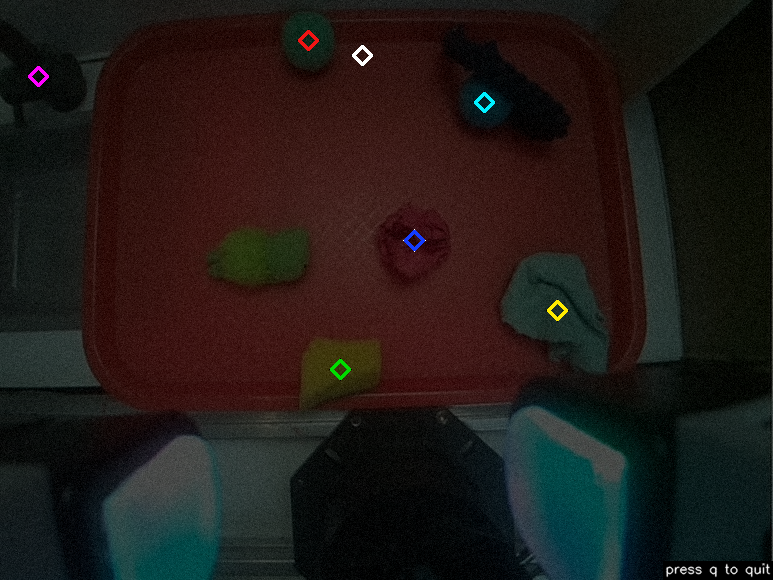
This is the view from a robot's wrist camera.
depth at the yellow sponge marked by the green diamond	27.3 centimeters
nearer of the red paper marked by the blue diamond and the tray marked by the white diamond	The red paper
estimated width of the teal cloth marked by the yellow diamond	7.1 centimeters
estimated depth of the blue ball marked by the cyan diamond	28.3 centimeters
